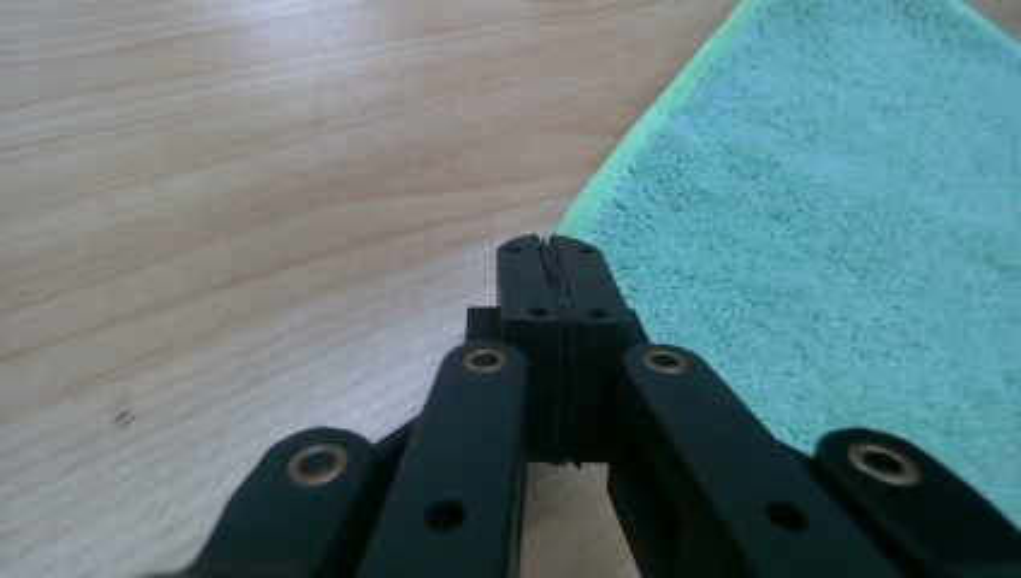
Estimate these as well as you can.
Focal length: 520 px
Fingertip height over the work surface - 1.6 cm
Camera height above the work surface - 10.6 cm
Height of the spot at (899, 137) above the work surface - 0.0 cm
